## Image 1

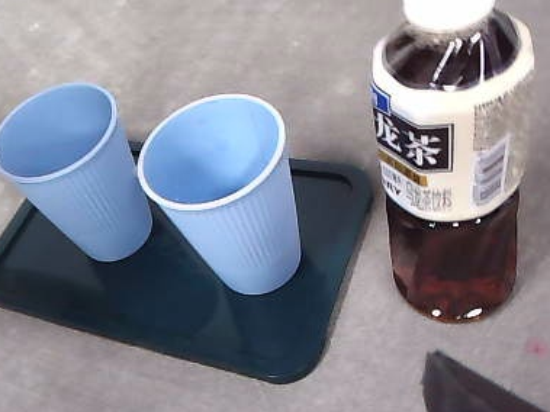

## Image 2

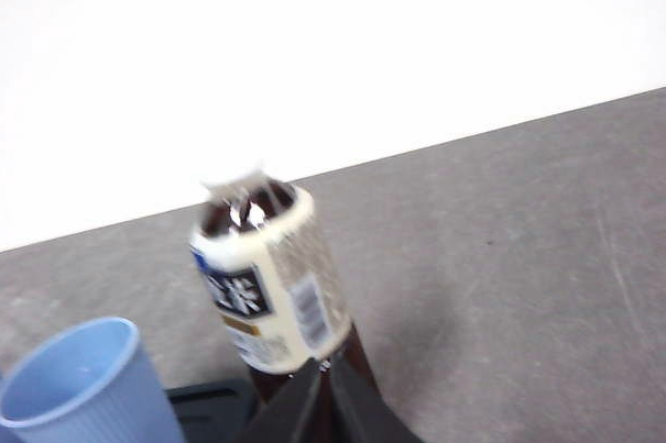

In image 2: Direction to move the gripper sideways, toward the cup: left.
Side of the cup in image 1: left.
